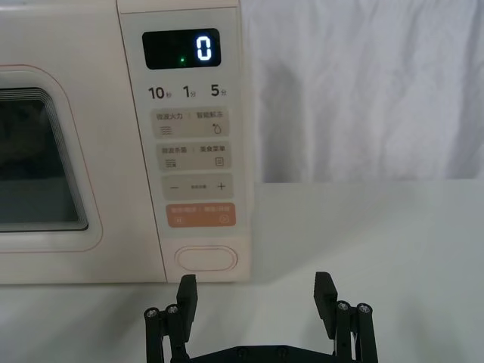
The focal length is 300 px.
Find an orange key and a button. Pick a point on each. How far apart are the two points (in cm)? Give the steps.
Orange key: at (200, 215), depth ≈ 25.4 cm
Button: at (205, 258), depth ≈ 27.3 cm
Gap across the image ≈ 4.1 cm
Depth gap = 27.3 − 25.4 = 1.9 cm
Straight-line distance = √(gap across the image² + depth gap²) = √(4.1² + 1.9²) = 4.5 cm
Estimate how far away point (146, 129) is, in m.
0.225
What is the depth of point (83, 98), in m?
0.218
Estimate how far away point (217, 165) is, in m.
0.236
